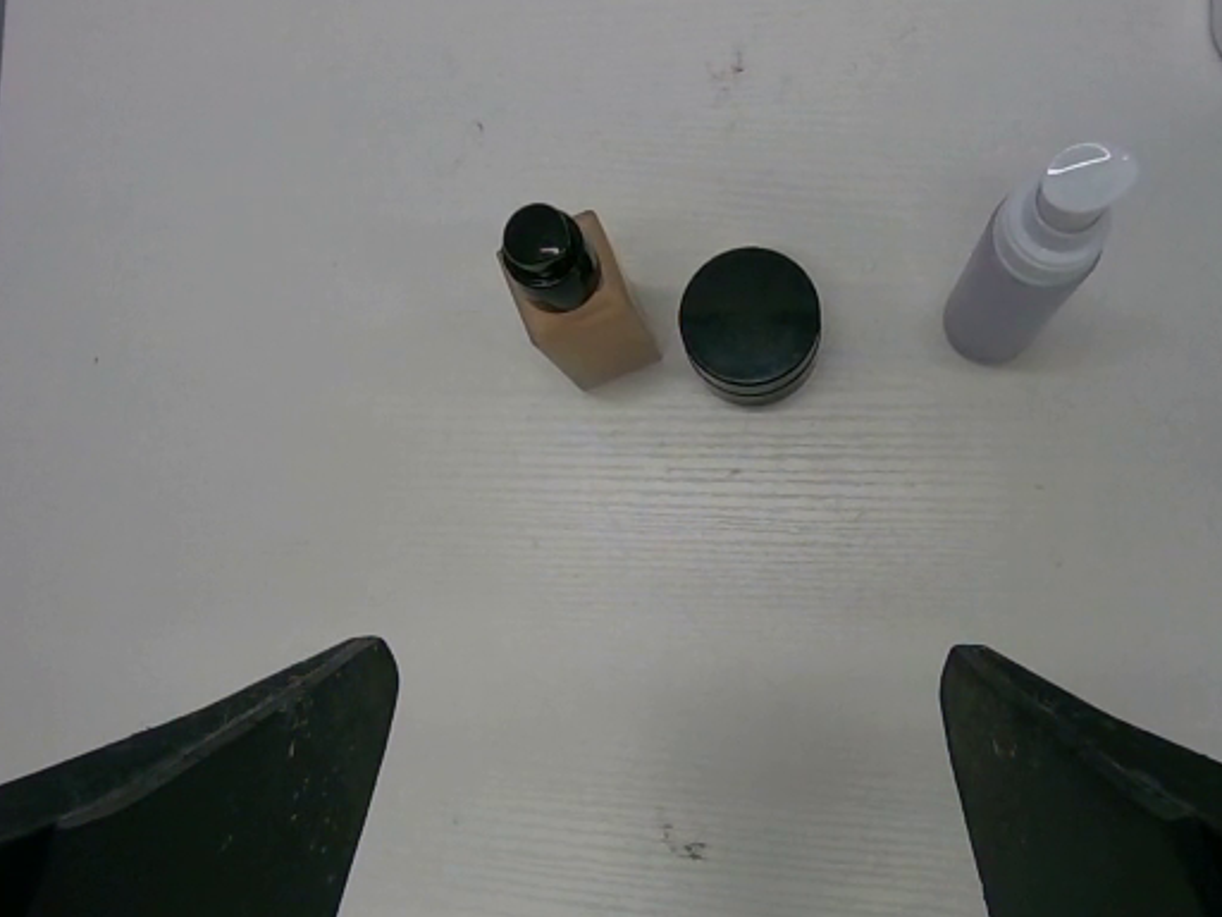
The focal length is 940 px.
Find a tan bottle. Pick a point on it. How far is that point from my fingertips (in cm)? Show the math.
Where the fingertips would meet: pixel (667, 661), depth ≈ 14.9 cm
Tan bottle: pixel (583, 299), depth ≈ 25.7 cm
Ahead = object depth - fingertip depth = 25.7 - 14.9 = 10.8 cm
Right of the fingertips ≈ -2.7 cm
Down from the fingertips ≈ -8.7 cm
Total distance = sqrt(ahead^2 + right^2 + down^2) = sqrt(10.8^2 + (-2.7)^2 + (-8.7)^2) = 14.1 cm
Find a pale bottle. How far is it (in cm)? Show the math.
Position in the image: (1032, 266)
Edges: (989, 224), (1086, 276)
Size in the image = sqrt((1086 - 989)^2 + (276 - 224)^2) = 110 px
True size ≈ 2.8 cm
Depth = focal length * true size / size in the image = 940 * 2.8 / 110 = 23.9 cm
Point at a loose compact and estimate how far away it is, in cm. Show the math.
Position in the image: (748, 323)
Edges: (749, 247), (749, 404)
Size in the image = 404 - 247 = 157 px
True size ≈ 4.9 cm
Depth = focal length * true size / size in the image = 940 * 4.9 / 157 = 29.3 cm
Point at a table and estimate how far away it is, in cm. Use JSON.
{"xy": [664, 564], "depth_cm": 32.2}
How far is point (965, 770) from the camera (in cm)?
13.8
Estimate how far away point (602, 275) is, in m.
0.26
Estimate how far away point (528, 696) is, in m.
0.32
